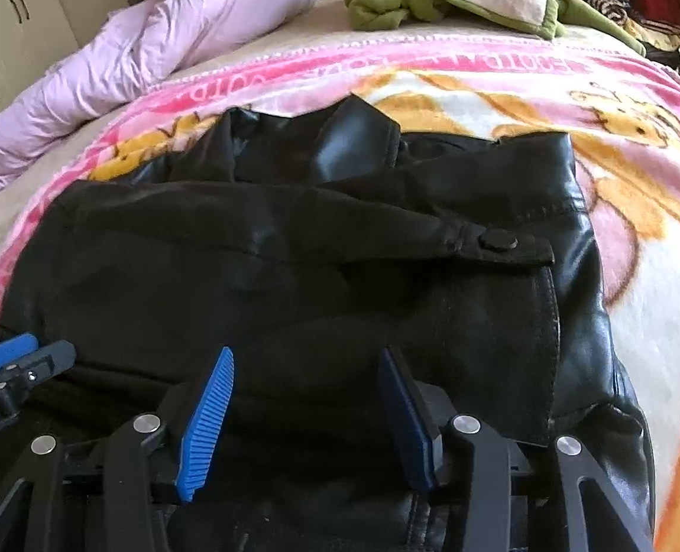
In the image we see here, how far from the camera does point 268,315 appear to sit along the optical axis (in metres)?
0.17

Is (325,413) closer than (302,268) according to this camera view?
Yes

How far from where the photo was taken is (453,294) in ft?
0.46

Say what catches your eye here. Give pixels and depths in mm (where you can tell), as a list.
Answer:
- pink cartoon blanket (664, 290)
- lilac duvet (167, 30): 580 mm
- black leather jacket (309, 278): 184 mm

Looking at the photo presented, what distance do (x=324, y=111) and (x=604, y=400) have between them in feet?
1.03

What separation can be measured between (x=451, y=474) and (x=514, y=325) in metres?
0.07

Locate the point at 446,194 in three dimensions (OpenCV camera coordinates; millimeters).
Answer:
(57, -43, 186)

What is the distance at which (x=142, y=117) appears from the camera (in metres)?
0.44

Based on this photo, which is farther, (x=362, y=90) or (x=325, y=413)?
(x=362, y=90)

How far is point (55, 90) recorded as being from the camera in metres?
0.50

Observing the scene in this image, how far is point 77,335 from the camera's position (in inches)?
6.66

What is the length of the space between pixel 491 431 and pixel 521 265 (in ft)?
0.27

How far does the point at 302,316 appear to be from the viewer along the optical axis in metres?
0.17

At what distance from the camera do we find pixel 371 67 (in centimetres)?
41.2

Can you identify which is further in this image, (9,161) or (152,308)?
(9,161)

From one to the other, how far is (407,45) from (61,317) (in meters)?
0.56

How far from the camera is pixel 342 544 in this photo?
11.6 centimetres

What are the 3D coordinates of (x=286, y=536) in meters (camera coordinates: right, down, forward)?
(-0.019, 0.107, 0.119)
